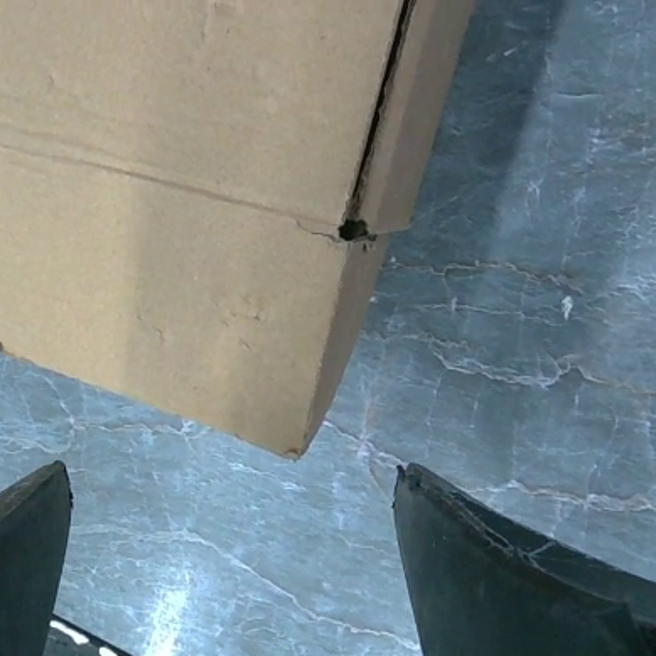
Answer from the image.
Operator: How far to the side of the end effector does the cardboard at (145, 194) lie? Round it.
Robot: left 2 cm
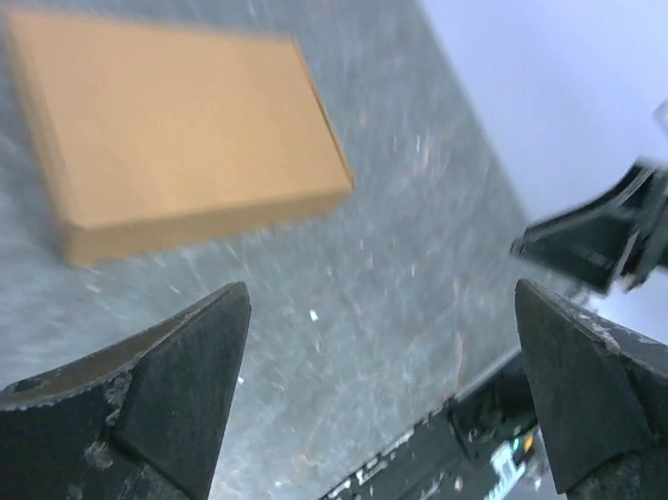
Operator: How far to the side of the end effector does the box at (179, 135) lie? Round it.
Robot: left 16 cm
